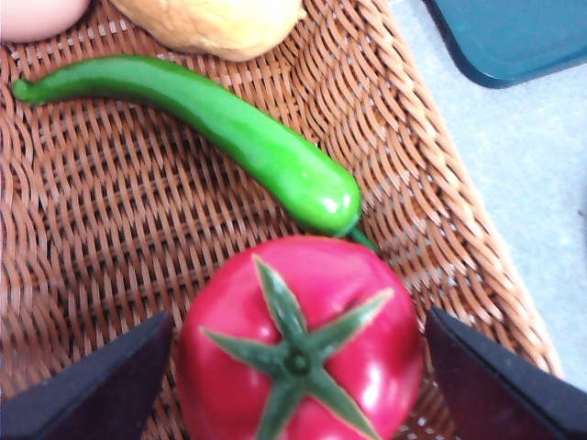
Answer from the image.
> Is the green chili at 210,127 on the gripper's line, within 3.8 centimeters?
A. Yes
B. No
B.
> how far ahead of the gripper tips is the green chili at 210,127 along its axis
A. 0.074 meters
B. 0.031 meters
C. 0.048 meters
A.
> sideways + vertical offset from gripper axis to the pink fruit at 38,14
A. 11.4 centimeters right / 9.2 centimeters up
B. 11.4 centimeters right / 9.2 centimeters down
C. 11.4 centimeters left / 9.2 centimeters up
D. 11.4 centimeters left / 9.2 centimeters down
C.
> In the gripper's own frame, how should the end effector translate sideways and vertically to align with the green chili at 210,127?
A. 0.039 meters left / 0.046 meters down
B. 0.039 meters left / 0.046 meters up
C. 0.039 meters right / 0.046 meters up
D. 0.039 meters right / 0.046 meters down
B.
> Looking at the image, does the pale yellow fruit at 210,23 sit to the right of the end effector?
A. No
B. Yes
A.
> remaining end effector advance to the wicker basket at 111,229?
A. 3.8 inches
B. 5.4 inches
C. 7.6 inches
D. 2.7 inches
D.
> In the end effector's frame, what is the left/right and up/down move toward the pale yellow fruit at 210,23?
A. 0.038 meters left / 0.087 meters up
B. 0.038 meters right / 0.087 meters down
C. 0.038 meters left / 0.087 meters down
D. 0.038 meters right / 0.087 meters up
A.
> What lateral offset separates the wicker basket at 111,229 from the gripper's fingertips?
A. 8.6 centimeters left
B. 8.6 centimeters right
A.
